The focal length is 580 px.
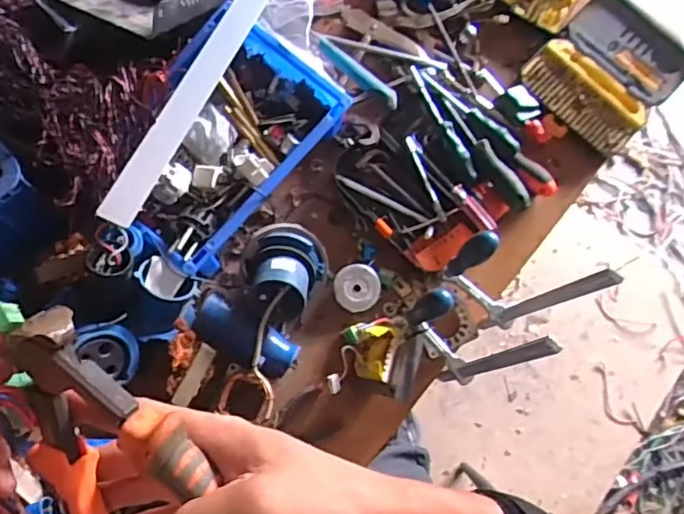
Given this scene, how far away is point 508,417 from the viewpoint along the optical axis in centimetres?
147.8

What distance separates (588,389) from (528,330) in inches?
8.65

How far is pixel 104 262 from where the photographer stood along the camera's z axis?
0.63 meters

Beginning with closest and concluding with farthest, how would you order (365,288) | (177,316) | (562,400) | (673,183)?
(177,316) → (365,288) → (562,400) → (673,183)

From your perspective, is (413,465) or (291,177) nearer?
(291,177)

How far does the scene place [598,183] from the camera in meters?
1.77

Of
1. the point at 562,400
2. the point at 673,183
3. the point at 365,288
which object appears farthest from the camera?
the point at 673,183

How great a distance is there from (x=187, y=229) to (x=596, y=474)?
4.226 feet

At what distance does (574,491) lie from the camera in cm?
144.4

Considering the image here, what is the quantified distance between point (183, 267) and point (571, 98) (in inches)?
24.37

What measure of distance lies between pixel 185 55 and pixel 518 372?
3.846ft

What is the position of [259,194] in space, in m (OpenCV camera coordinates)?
(-0.104, -0.078, 0.728)

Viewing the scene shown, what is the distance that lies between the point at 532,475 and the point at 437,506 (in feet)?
4.45

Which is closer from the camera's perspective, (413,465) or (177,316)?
(177,316)

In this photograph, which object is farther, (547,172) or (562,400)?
(562,400)

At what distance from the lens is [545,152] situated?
34.06 inches

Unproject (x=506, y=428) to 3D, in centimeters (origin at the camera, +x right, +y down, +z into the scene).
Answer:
(42.2, 44.2, 147.7)

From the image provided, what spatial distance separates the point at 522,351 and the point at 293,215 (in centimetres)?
40.2

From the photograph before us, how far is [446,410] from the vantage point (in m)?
1.56

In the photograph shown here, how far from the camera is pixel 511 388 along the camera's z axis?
1490 millimetres

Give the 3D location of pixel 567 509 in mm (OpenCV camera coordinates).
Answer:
(569, 639, 1449)

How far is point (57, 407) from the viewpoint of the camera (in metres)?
0.26

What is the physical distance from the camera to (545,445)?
1489 mm
